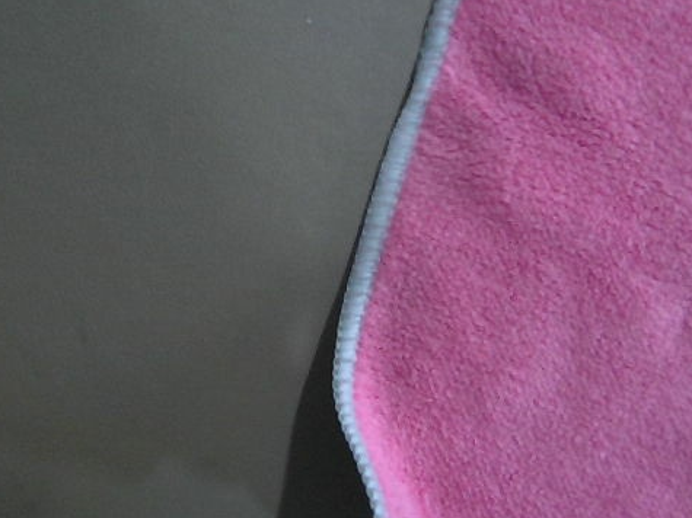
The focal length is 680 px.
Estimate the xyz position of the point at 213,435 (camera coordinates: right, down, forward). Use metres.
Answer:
(-0.035, 0.046, 0.177)

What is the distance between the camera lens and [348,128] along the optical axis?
6.84 inches

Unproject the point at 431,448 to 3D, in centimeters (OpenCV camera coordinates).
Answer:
(2.3, 5.0, 17.9)

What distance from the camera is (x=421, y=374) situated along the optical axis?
178mm

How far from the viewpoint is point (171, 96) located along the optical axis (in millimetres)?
168

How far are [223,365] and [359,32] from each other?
0.304ft

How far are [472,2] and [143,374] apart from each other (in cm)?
12.7

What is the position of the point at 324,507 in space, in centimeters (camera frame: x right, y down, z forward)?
(-0.6, 6.6, 18.2)

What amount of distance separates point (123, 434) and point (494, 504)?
0.099m

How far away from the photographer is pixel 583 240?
17.9cm

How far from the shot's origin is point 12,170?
16.6cm

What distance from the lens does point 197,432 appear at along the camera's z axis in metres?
0.177

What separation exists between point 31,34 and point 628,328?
0.558 feet

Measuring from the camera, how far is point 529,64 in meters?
0.173

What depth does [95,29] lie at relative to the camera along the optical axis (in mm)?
165

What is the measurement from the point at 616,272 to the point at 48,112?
0.495 feet

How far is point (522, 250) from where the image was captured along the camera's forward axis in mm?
177

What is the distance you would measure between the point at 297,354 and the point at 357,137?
0.059m
